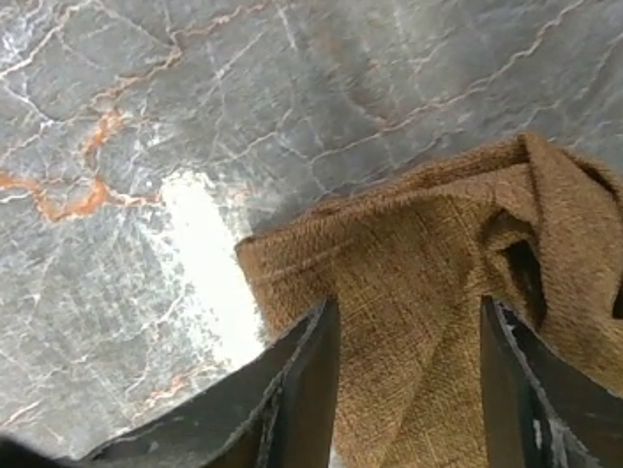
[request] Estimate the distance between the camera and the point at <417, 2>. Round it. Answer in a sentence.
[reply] The estimated depth of the point at <417, 2> from the camera is 16cm.
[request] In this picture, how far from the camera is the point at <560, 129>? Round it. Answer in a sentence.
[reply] The photo places the point at <560, 129> at a depth of 16cm.
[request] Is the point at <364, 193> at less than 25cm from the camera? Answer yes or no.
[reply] yes
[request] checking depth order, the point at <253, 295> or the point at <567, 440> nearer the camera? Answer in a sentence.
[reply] Comparing the point at <253, 295> and the point at <567, 440>, the smaller distance from the camera belongs to the point at <567, 440>.
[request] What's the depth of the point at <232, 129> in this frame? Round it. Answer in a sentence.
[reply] The distance between the lens and the point at <232, 129> is 17cm.
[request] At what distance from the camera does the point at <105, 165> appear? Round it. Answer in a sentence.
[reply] Relative to the camera, the point at <105, 165> sits at a depth of 17cm.
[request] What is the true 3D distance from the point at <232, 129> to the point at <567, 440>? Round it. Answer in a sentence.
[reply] Going straight from the point at <232, 129> to the point at <567, 440> covers 11cm.
